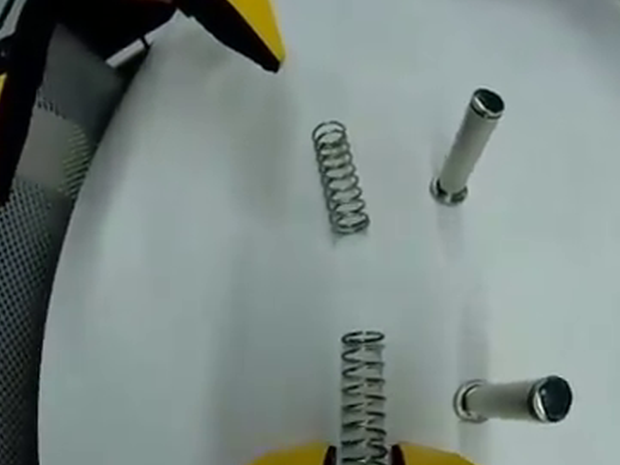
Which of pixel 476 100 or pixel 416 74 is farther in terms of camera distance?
pixel 416 74

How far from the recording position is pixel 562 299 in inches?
4.94

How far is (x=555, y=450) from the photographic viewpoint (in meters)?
0.098

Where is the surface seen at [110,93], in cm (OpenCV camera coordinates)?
(-13.7, -10.0, 21.1)

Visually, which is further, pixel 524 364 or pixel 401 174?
pixel 401 174

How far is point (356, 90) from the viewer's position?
0.187 metres

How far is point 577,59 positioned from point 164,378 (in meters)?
0.339

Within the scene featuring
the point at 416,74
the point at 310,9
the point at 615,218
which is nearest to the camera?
the point at 615,218

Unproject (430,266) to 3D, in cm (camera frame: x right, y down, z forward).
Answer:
(4.7, 1.3, 13.7)

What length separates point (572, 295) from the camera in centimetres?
12.6

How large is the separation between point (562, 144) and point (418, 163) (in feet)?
0.298

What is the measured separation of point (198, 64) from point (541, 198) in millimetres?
215

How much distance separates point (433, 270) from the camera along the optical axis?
0.449 ft

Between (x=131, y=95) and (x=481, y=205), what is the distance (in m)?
0.219

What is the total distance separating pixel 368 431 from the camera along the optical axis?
0.111 meters

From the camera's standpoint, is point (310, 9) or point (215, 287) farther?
point (310, 9)

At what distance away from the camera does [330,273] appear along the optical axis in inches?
5.51

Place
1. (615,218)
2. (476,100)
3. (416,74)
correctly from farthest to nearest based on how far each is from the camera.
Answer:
1. (416,74)
2. (615,218)
3. (476,100)

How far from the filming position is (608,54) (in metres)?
0.216

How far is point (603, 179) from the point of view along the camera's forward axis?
153mm

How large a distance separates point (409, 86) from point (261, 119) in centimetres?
8.2

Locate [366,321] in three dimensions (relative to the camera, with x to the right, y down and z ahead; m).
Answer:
(0.021, 0.033, 0.130)

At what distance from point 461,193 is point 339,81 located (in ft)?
0.307
